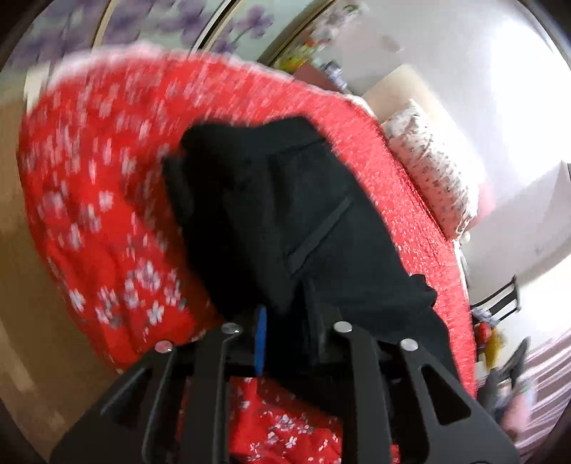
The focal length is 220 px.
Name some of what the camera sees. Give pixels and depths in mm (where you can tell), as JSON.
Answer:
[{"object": "red flowered bedspread", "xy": [93, 186]}, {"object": "flowered pillow", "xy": [428, 168], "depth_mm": 947}]

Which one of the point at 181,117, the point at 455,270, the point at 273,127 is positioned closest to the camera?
the point at 181,117

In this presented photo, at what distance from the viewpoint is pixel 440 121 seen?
125.3 cm

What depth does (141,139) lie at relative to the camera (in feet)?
0.396

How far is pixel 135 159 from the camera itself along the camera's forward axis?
4.50 inches

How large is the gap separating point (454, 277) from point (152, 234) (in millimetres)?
1164

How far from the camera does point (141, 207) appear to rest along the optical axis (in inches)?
4.25

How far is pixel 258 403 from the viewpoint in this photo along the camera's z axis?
0.098 meters

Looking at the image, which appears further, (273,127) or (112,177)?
(273,127)

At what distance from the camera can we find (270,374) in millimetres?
108

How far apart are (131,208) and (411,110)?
1716 millimetres

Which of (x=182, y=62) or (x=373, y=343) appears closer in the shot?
(x=373, y=343)

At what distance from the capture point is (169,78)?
146 millimetres

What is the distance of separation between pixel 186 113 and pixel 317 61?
5.844 feet

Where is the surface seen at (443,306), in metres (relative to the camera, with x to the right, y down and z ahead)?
(0.446, 0.204, 0.474)

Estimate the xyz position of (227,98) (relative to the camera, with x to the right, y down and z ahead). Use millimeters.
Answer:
(-65, -154, 208)

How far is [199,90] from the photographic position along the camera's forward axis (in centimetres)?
17.6

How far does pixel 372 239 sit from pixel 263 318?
0.144 meters
